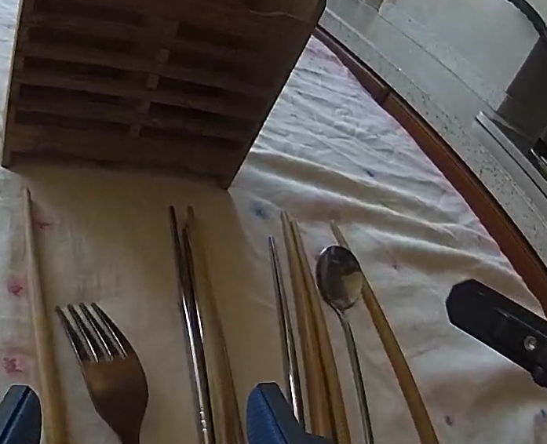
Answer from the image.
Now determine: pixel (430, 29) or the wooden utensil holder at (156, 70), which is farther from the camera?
pixel (430, 29)

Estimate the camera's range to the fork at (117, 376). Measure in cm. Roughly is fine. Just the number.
17

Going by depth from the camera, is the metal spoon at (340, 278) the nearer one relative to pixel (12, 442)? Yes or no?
no

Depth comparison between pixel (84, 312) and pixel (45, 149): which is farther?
pixel (45, 149)

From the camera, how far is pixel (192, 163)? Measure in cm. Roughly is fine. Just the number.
28

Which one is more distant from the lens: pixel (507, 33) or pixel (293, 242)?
pixel (507, 33)

